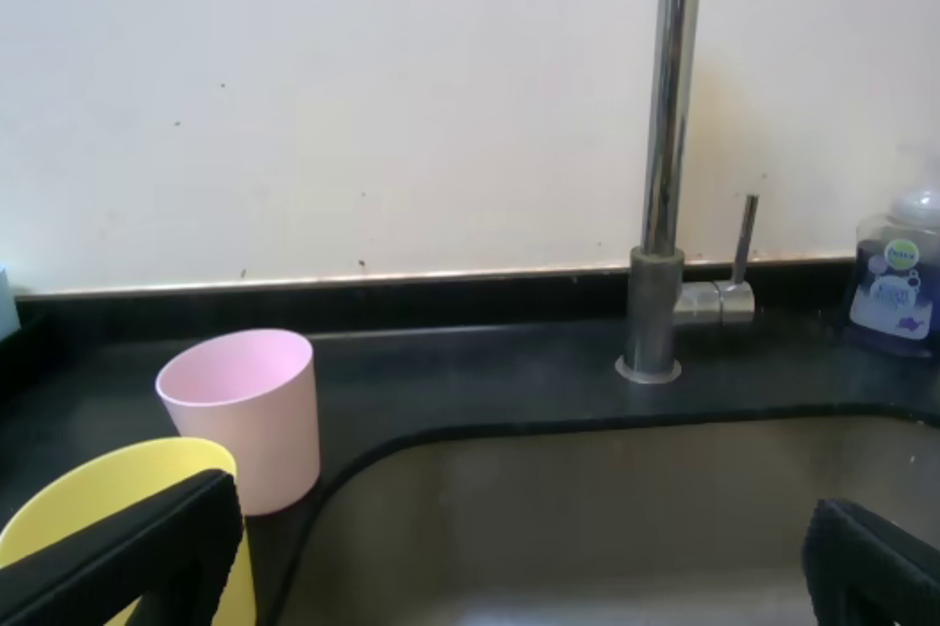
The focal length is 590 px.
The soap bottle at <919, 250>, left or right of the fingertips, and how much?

right: 28 centimetres

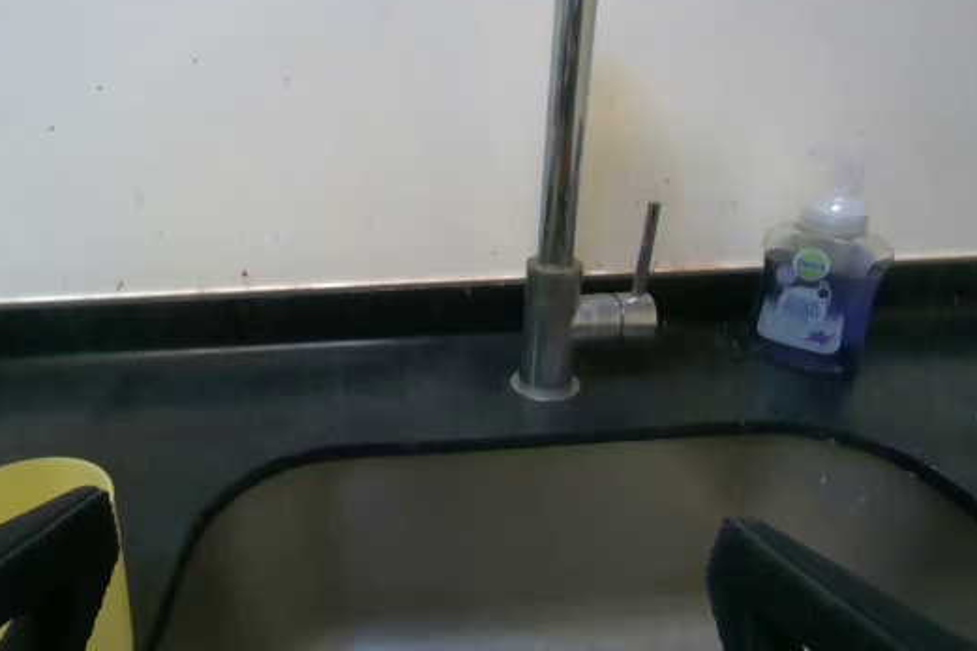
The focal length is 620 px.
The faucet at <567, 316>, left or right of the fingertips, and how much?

right: 10 centimetres

